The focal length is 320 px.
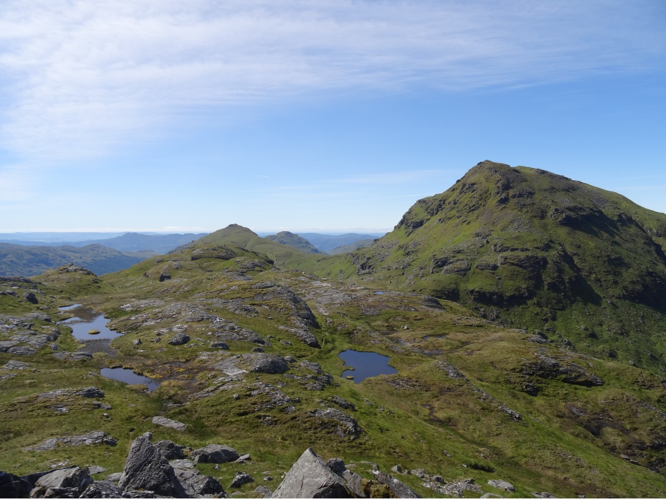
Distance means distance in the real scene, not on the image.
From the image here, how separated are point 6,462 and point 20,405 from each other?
17.3 m

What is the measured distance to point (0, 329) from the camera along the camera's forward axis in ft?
250

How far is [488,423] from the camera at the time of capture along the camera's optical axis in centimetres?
6612

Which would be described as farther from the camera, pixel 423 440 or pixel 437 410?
pixel 437 410

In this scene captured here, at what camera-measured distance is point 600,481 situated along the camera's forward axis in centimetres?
5266

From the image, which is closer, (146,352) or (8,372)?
(8,372)

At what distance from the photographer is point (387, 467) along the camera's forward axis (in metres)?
43.4

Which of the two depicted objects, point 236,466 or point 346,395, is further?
point 346,395

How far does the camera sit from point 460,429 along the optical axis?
64.8 metres

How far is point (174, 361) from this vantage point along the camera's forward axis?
7100 cm

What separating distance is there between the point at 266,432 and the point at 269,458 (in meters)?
7.02

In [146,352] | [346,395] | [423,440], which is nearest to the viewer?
[423,440]

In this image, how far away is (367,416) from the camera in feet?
189

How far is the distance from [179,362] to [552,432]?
8145 cm

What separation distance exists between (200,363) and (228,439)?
28.7 m

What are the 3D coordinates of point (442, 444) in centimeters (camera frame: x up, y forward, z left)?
(-3370, 5472, -1879)

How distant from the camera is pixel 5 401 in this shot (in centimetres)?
4609

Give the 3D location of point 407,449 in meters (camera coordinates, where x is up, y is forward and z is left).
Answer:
(-31.19, 49.38, -11.60)

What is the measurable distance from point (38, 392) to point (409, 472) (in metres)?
57.4

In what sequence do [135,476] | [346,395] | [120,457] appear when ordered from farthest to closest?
1. [346,395]
2. [120,457]
3. [135,476]

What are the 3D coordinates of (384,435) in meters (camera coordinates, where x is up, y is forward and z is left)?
(-30.61, 52.22, -8.44)

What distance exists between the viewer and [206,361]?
230 ft

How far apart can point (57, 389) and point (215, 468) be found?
114ft
